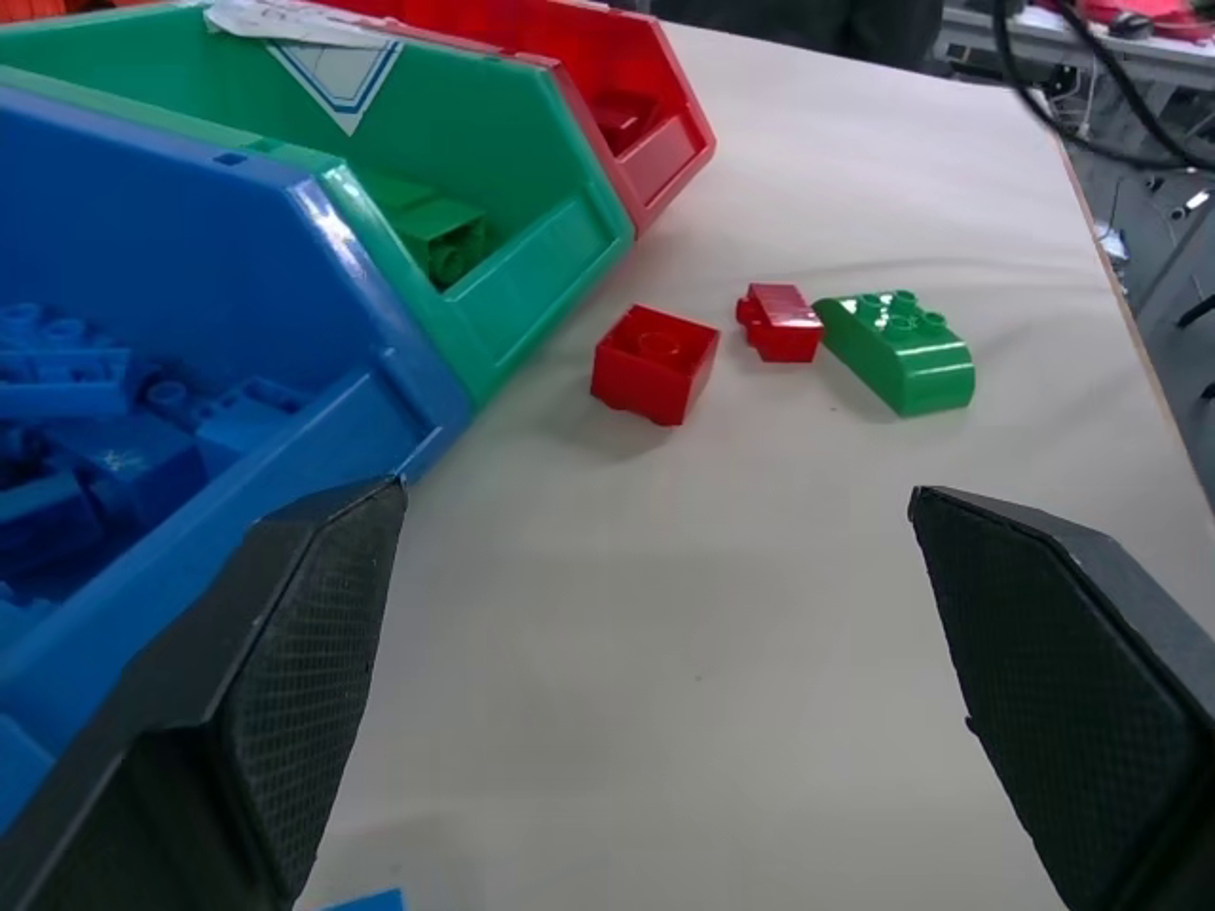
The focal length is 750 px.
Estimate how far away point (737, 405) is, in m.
0.251
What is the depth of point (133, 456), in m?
0.174
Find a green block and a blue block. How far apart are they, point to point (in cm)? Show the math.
Green block: at (900, 346), depth ≈ 25.9 cm
Blue block: at (48, 520), depth ≈ 16.2 cm
Difference in the image plane ≈ 23.0 cm
Depth difference = 25.9 - 16.2 = 9.7 cm
Distance = sqrt(difference in the image plane^2 + depth difference^2) = sqrt(23.0^2 + 9.7^2) = 25.0 cm
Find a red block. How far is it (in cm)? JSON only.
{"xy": [655, 355], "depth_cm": 23.1}
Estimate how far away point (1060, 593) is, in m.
0.072
